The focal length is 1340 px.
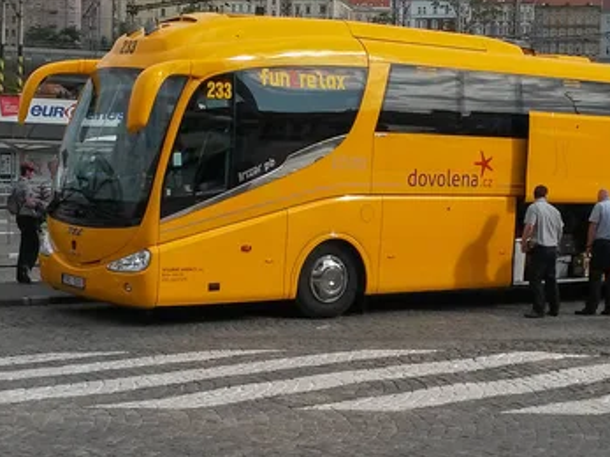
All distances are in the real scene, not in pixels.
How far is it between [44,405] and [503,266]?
901cm

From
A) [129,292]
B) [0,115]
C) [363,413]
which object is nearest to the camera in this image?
[363,413]

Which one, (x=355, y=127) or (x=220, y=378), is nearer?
(x=220, y=378)

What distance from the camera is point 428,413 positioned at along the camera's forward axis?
32.9ft

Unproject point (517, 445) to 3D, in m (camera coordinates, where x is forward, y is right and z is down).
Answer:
(8.83, 1.40, 1.43)

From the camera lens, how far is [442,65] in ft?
56.9

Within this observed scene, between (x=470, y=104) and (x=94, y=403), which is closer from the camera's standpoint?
(x=94, y=403)

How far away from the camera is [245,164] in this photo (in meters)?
15.6

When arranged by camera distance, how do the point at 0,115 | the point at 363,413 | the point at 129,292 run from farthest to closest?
the point at 0,115
the point at 129,292
the point at 363,413

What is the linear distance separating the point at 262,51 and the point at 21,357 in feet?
15.9

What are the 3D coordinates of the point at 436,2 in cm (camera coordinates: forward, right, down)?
(6421, 635, -1090)

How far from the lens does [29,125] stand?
3975 centimetres

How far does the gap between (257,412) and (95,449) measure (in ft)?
5.57

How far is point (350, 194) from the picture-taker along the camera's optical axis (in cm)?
1642

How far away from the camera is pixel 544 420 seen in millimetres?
9741

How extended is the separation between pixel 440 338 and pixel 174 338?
293 centimetres

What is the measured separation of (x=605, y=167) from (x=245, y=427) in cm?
1079

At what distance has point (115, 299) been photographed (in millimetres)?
15331

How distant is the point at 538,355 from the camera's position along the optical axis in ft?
43.1

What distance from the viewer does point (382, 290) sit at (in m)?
16.9

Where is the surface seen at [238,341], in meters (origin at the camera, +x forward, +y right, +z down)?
(14.38, -0.71, 1.20)

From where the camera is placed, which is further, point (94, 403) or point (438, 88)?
point (438, 88)

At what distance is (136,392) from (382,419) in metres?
2.19
